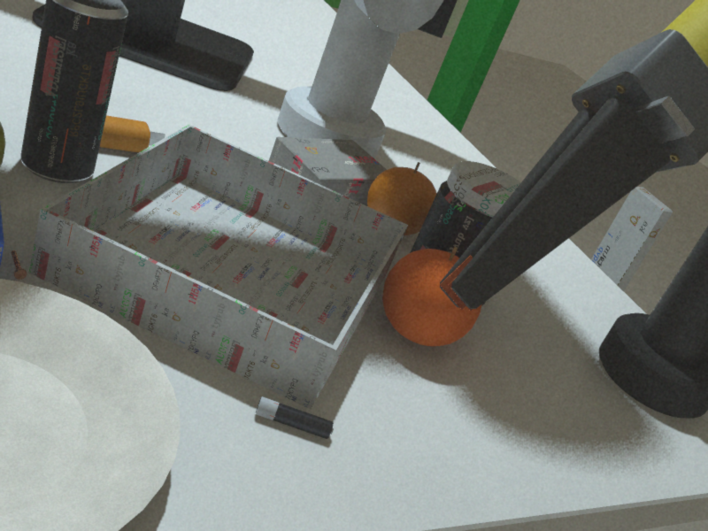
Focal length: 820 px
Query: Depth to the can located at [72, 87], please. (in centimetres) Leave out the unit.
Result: 56.1
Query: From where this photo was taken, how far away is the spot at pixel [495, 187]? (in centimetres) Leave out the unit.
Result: 61.6
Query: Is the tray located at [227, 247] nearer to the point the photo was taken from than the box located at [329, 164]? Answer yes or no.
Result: yes
